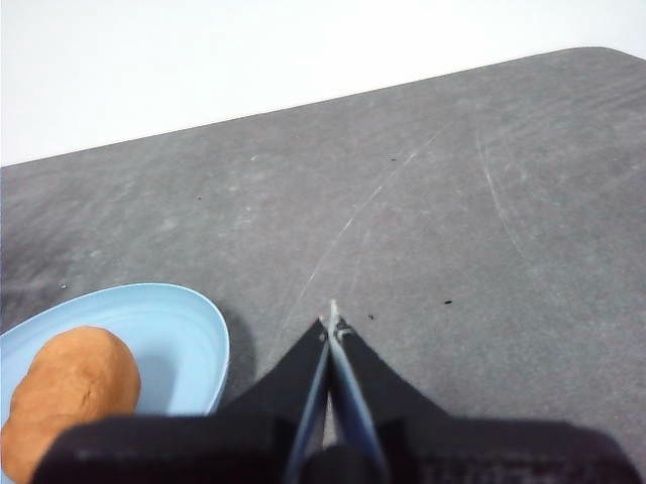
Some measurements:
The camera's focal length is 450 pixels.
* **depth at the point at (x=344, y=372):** 10 cm
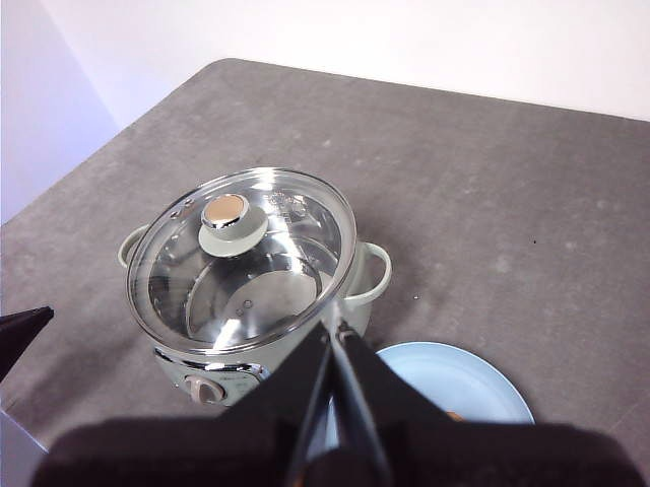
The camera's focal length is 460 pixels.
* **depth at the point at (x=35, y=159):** 144 cm
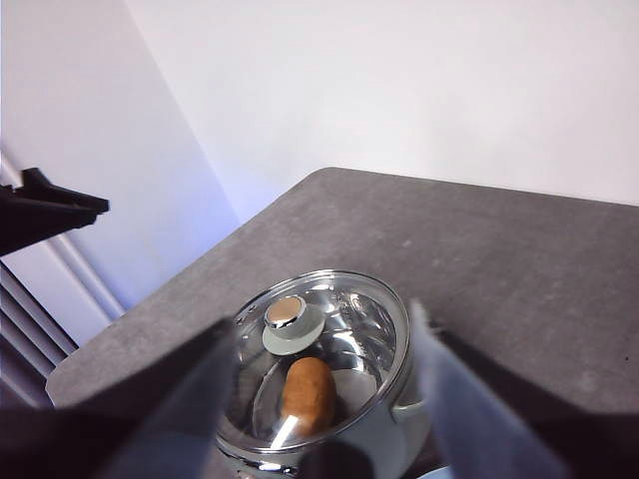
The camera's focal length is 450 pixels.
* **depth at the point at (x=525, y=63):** 68 cm
